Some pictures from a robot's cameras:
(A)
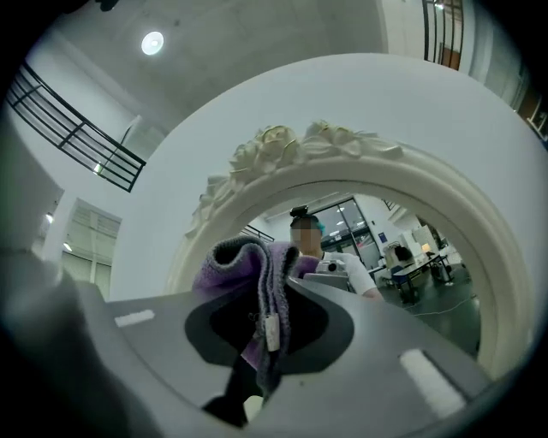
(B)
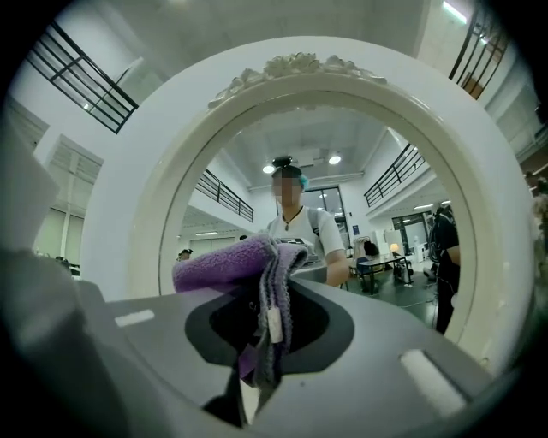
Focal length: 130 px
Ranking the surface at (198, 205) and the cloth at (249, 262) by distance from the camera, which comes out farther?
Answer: The surface at (198, 205)
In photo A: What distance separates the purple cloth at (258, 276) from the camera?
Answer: Approximately 9.7 cm
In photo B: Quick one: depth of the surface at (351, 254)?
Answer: Approximately 535.2 cm
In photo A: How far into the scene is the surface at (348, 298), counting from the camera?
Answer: Approximately 6.5 cm
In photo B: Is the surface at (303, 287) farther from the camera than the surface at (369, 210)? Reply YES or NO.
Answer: NO
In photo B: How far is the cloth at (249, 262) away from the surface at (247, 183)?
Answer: Approximately 679.7 cm
